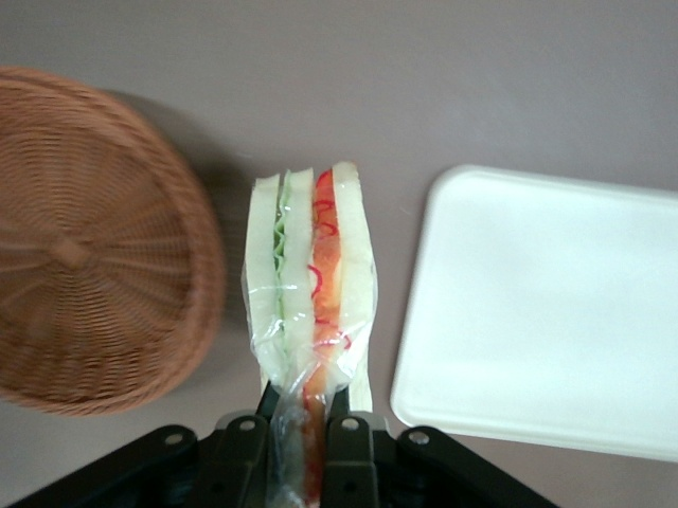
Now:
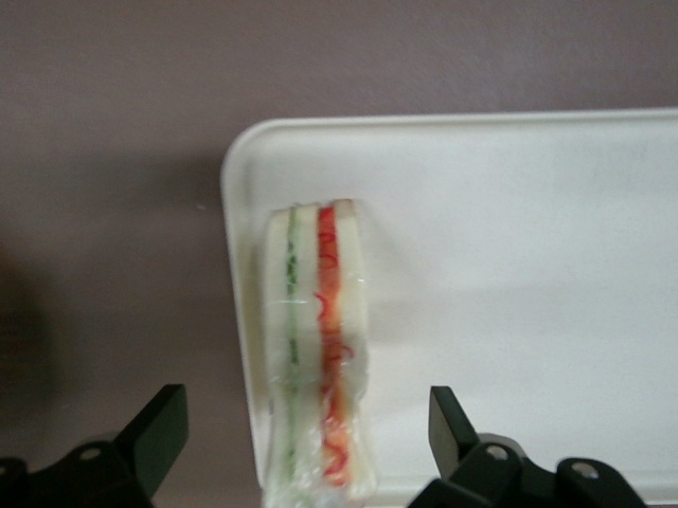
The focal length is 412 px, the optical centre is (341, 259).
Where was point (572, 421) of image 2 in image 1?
[605, 390]
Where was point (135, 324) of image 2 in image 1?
hidden
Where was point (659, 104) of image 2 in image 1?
out of view
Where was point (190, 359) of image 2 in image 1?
hidden
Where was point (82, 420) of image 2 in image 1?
hidden
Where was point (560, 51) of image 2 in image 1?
[648, 149]
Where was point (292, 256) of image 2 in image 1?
moved
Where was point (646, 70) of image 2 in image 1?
out of view
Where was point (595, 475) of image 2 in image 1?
on the gripper
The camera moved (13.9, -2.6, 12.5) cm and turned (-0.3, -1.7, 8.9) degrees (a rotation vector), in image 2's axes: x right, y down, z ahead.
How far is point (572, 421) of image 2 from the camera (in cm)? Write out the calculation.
Same point in image 1: (605, 390)
Lens distortion: small
Corrected for the turn = (605, 390) rotated by (0.3, 1.7, -8.9) degrees = (640, 346)
Parallax in y = 346 - 421 = -75 px
Pixels from centre = 346 - 259 = 87 px
Depth = (focal length * move down - pixels from centre * move ahead) / parallax = (412 * (-2.6) - 87 * 12.5) / (-75) = (-1071.2 - 1087.5) / (-75) = -2158.7 / (-75) = 28.8 cm
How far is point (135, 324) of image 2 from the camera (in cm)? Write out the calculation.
Same point in image 1: hidden, so can't triangulate
Depth by eye: about 26.4 cm
